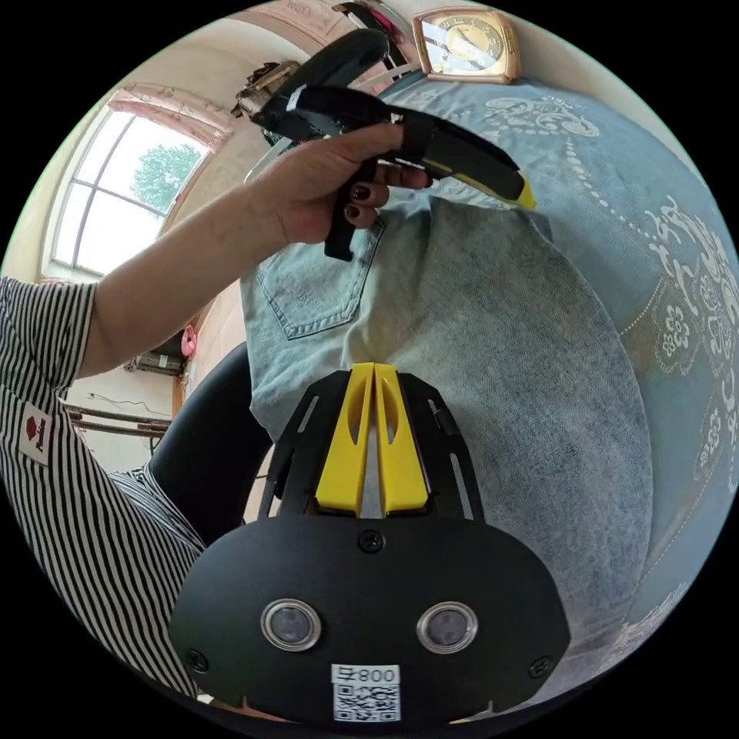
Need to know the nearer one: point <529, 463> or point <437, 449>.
point <437, 449>

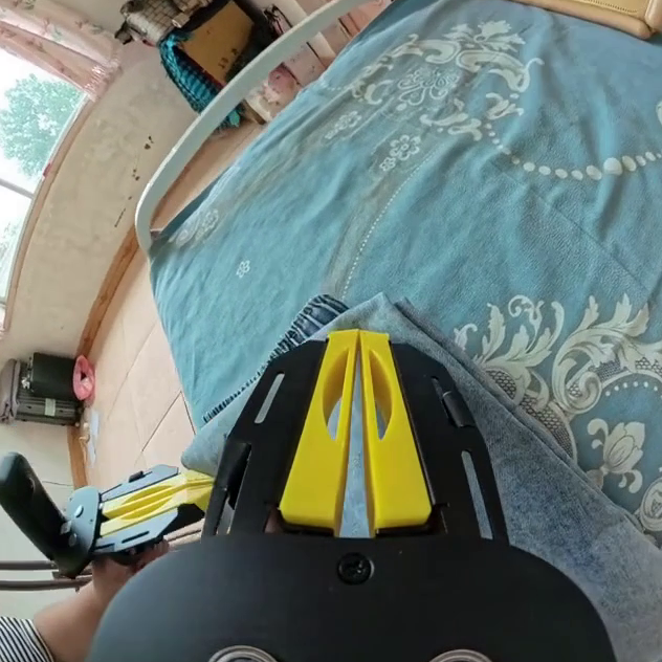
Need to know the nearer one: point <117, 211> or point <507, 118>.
point <507, 118>

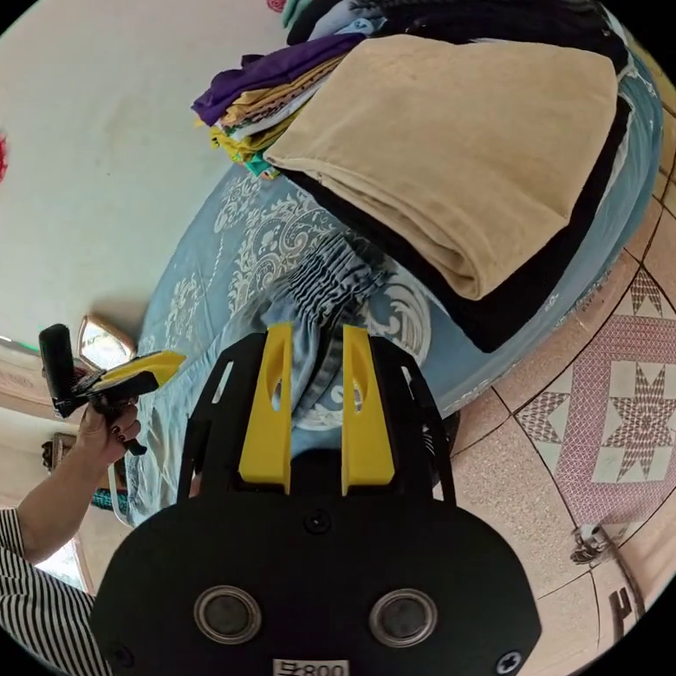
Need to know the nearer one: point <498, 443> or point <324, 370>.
point <324, 370>

